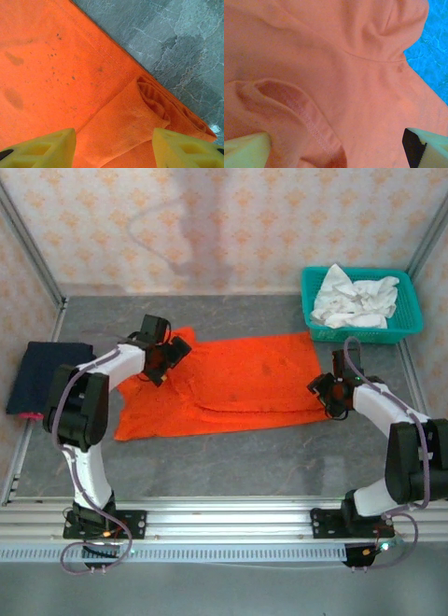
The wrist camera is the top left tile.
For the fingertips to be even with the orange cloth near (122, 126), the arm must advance 22 mm.
